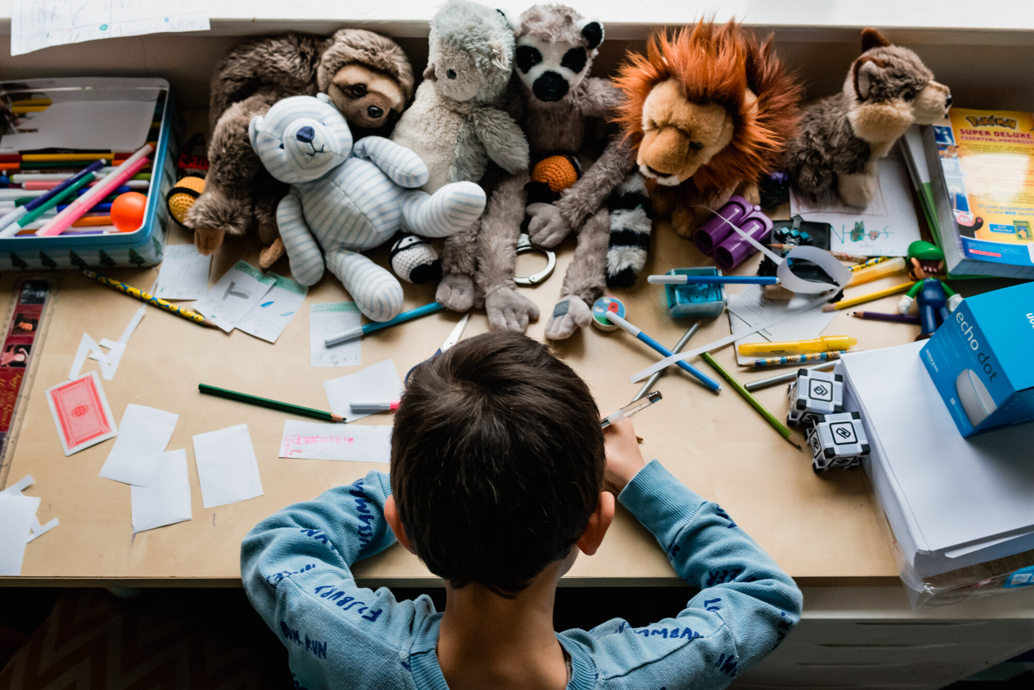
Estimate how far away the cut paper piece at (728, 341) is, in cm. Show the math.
Edges: (630, 378), (830, 297)
Actual size across the view ≈ 30.7 cm
Apparent size = √((830 - 630)² + (378 - 297)²) = 216 px
Focal length ≈ 640 px
Depth = focal length × actual size / apparent size = 640 × 30.7 / 216 = 91.0 cm
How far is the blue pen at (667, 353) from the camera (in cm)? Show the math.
Edges: (605, 312), (720, 388)
Actual size across the view ≈ 19.5 cm
Apparent size = √((720 - 605)² + (388 - 312)²) = 138 px
Depth = focal length × actual size / apparent size = 640 × 19.5 / 138 = 90.4 cm
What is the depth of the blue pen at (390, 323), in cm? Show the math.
Edges: (324, 342), (441, 304)
Actual size across the view ≈ 17.8 cm
Apparent size = √((441 - 324)² + (342 - 304)²) = 123 px
Depth = focal length × actual size / apparent size = 640 × 17.8 / 123 = 92.6 cm
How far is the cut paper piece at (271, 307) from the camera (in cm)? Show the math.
Edges: (290, 279), (254, 336)
Actual size across the view ≈ 10.0 cm
Apparent size = √((290 - 254)² + (336 - 279)²) = 67 px
Depth = focal length × actual size / apparent size = 640 × 10.0 / 67 = 95.5 cm
